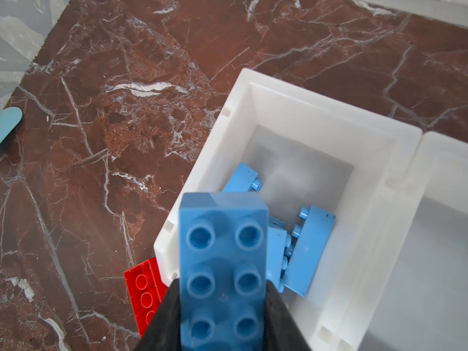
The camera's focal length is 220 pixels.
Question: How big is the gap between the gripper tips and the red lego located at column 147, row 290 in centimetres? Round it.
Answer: Roughly 15 cm.

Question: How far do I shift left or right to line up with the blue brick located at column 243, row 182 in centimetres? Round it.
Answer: Right 2 cm.

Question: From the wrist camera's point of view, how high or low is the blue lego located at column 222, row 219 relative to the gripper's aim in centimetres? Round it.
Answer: Up 4 cm.

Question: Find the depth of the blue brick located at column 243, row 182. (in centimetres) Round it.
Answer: Roughly 19 cm.

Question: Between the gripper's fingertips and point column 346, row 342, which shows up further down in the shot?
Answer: Point column 346, row 342.

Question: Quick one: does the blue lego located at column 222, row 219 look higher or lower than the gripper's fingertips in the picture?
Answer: Higher.

